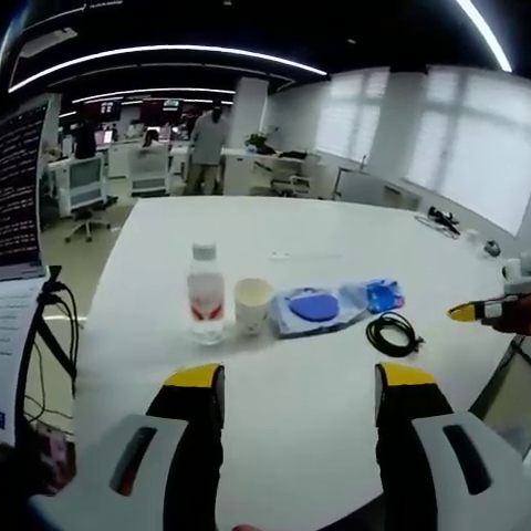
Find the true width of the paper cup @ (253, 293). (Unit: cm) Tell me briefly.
My estimate is 5.1 cm.
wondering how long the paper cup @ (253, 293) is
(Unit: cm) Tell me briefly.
around 9.7 cm
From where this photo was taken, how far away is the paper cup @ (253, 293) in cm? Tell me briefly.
Close to 38.4 cm.
